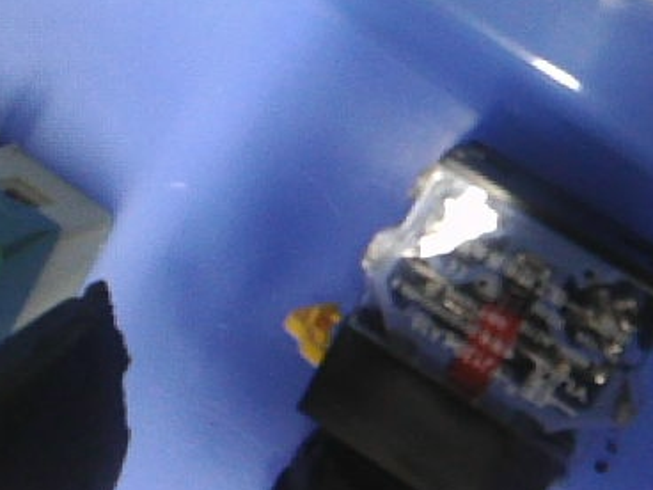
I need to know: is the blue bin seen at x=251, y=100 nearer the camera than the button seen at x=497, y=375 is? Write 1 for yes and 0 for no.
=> 0
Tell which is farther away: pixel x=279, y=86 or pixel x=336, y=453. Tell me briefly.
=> Comparing pixel x=279, y=86 with pixel x=336, y=453, the object at greater depth is pixel x=279, y=86.
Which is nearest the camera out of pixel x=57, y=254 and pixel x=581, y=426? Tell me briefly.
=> Between pixel x=581, y=426 and pixel x=57, y=254, the nearer to the camera turns out to be pixel x=581, y=426.
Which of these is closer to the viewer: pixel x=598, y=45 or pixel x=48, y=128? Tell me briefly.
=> Comparing pixel x=598, y=45 with pixel x=48, y=128, the nearer to the camera is pixel x=598, y=45.
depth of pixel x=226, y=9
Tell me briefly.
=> Pixel x=226, y=9 has a depth from the camera of 14.1 cm.
